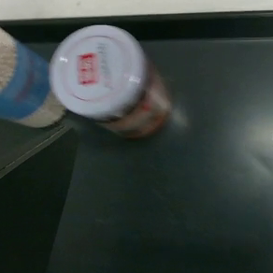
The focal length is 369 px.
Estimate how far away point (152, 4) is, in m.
0.349
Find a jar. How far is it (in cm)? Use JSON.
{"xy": [106, 81], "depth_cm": 22.7}
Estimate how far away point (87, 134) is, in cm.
32.1
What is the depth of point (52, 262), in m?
0.294
